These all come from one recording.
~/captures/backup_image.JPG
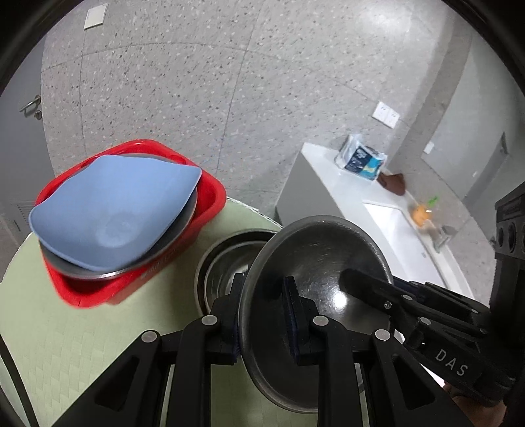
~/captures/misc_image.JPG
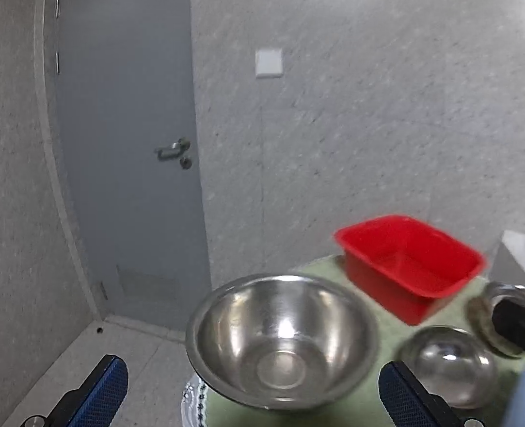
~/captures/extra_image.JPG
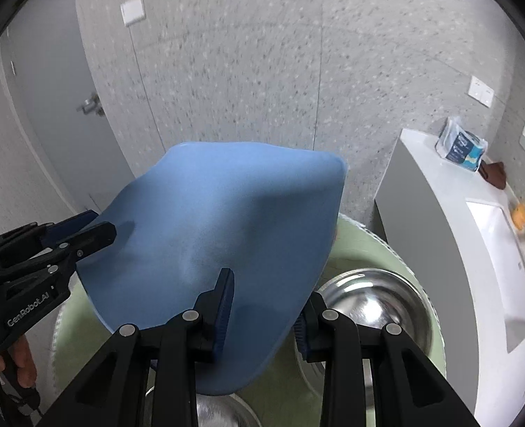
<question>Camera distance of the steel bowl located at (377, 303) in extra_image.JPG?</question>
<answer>about 17 cm</answer>
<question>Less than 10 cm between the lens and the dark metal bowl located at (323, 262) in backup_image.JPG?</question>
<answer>no</answer>
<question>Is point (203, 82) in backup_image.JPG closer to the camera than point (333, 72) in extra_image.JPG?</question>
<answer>no</answer>
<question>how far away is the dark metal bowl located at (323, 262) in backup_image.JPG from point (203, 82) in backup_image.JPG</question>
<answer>about 90 cm</answer>
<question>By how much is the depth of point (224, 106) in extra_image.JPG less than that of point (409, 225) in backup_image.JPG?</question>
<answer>26 cm</answer>
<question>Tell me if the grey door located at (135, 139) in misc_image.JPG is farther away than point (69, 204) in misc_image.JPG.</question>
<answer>no</answer>
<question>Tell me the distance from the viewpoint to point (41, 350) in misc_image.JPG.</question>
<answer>about 120 cm</answer>
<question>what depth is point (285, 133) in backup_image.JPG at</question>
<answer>about 100 cm</answer>
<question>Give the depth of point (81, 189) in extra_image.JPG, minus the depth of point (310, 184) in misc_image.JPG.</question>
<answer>23 cm</answer>
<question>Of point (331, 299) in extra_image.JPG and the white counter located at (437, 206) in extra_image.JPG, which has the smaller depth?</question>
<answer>point (331, 299) in extra_image.JPG</answer>
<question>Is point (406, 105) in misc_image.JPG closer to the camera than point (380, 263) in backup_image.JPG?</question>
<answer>no</answer>
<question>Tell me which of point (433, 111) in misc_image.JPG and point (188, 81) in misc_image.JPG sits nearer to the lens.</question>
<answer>point (433, 111) in misc_image.JPG</answer>
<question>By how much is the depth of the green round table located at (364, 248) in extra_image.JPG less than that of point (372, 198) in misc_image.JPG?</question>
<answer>56 cm</answer>
